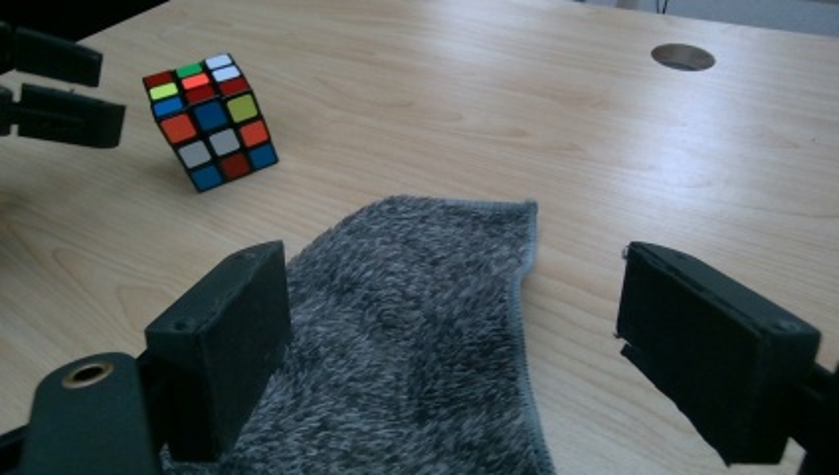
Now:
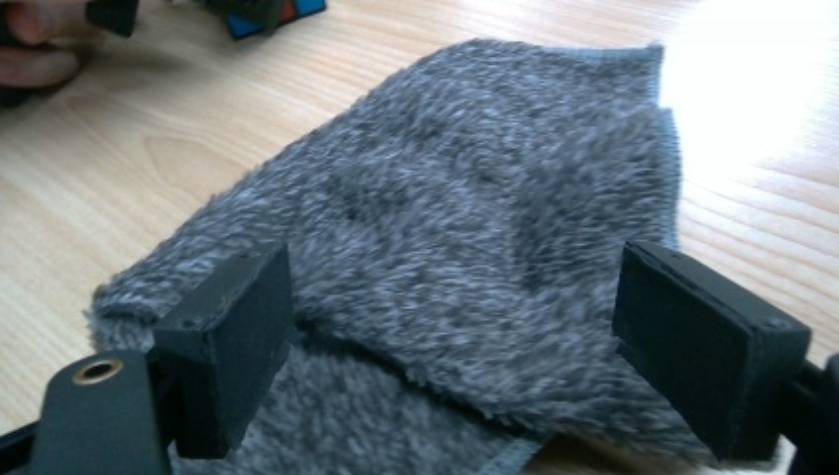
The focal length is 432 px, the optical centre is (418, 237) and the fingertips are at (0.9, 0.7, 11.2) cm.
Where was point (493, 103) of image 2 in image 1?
[400, 258]
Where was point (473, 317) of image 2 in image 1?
[363, 457]
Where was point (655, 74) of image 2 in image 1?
[533, 222]
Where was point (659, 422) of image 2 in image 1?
out of view
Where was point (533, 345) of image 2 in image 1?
[412, 474]
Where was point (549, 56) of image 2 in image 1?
[450, 208]
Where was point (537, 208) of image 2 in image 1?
[426, 353]
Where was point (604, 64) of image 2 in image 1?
[494, 214]
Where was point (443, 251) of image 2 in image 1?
[344, 400]
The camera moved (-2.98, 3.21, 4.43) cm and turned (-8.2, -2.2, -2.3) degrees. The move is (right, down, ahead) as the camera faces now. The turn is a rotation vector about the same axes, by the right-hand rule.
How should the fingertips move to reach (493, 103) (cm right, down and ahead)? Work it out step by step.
Same point in image 1: (400, 258)
Lens distortion: small
With the camera's turn undone = (400, 258) rotated by (8.2, 2.2, 2.3) degrees = (417, 196)
Disparity in y = 196 - 103 = 93 px
Pixels from centre = 196 - 237 = -41 px
Depth = (focal length × move down - pixels from centre × move ahead) / disparity = (432 × 3.21 - (-41) × 4.43) / 93 = (1386.72 - (-181.63)) / 93 = 1568.35 / 93 = 16.9 cm
Right of the camera = (x - centre x) × depth / focal length = (493 - 418) × 16.9 / 432 = 2.9 cm
Down from the camera = (y - centre y) × depth / focal length = (103 - 237) × 16.9 / 432 = -5.2 cm
Offset = (right, down, depth) - fingertips = (2.9, -5.2, 16.9) - (0.9, 0.7, 11.2) = (2.0, -5.9, 5.7) cm
Between the fingers? no
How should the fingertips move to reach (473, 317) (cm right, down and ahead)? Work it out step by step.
Same point in image 1: (363, 457)
Lens distortion: small
With the camera's turn undone = (363, 457) rotated by (8.2, 2.2, 2.3) degrees = (375, 381)
Disparity in x = 375 - 473 = -98 px
Pixels from centre = 375 - 418 = -43 px
Depth = (focal length × move right - pixels from centre × move ahead) / disparity = (432 × (-2.98) - (-43) × 4.43) / (-98) = (-1287.36 - (-190.49)) / (-98) = -1096.87 / (-98) = 11.2 cm
Right of the camera = (x - centre x) × depth / focal length = (473 - 418) × 11.2 / 432 = 1.4 cm
Down from the camera = (y - centre y) × depth / focal length = (317 - 237) × 11.2 / 432 = 2.1 cm
Offset = (right, down, depth) - fingertips = (1.4, 2.1, 11.2) - (0.9, 0.7, 11.2) = (0.5, 1.4, 0.0) cm
Between the fingers? maybe
